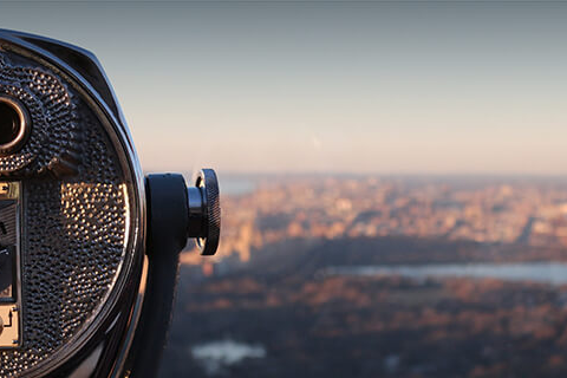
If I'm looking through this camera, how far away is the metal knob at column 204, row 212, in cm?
around 98.5 centimetres
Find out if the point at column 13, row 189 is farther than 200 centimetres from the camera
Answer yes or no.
no
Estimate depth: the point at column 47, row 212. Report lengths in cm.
around 91.5 centimetres
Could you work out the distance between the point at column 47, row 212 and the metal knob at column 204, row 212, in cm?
around 13.6 centimetres
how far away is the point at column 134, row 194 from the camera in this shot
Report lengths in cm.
around 93.1 centimetres
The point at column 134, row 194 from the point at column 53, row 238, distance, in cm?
around 7.0 centimetres
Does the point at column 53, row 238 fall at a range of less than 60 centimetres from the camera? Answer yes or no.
no
